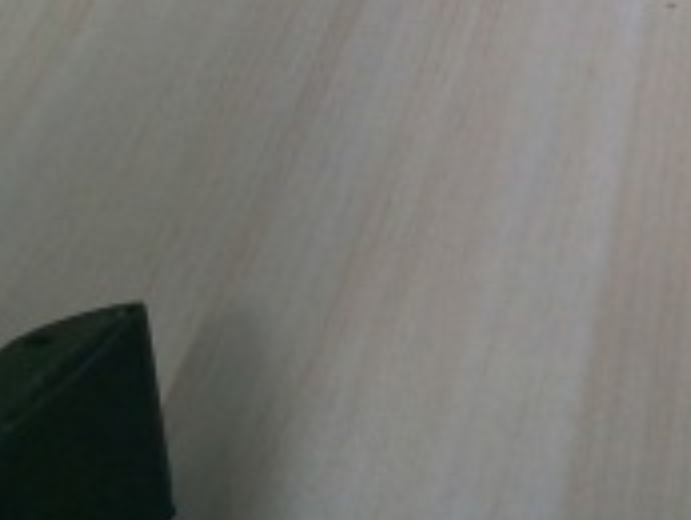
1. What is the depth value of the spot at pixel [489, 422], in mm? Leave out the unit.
99
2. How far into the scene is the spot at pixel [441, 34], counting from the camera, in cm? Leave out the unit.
12.8
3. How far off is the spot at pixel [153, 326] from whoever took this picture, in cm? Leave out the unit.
11.1
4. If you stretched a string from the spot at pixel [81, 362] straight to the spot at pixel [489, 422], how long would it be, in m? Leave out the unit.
0.046
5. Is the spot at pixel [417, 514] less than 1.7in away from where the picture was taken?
nope
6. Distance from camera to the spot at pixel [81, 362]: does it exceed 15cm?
nope
